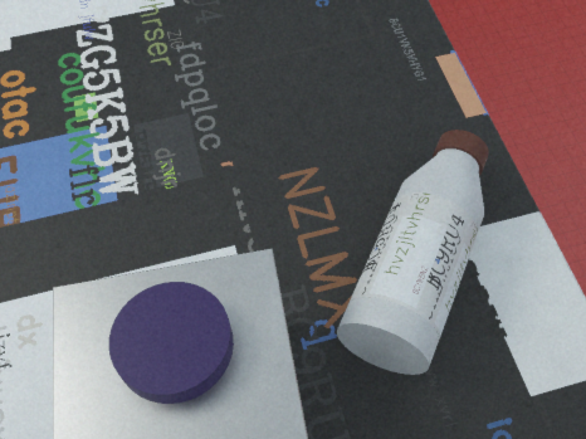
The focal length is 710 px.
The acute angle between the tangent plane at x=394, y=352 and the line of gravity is 0 deg.
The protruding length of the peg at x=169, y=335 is 1.2 cm.
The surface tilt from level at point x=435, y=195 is 5 deg.
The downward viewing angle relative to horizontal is 58 deg.
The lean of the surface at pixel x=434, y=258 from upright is 68 deg.
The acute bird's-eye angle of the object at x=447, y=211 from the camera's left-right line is 66 deg.
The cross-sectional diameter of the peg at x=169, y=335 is 4.9 cm.
